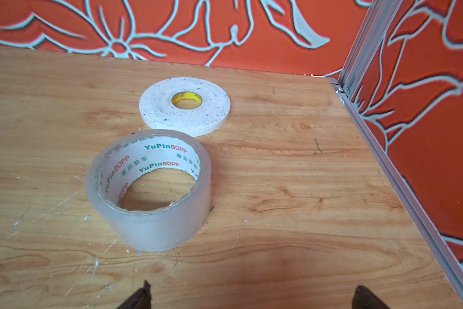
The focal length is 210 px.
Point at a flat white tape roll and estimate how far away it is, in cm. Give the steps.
Location: (155, 105)
Edge pixels: (140, 97), (228, 113)
Apparent size = √((228 − 140)² + (113 − 97)²) = 89 px
Actual size ≈ 12.7 cm
Distance from the camera = focal length × actual size ÷ apparent size = 210 × 12.7 ÷ 89 = 30.0 cm
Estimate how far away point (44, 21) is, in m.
0.365
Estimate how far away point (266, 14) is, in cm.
39.3
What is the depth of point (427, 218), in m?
0.276
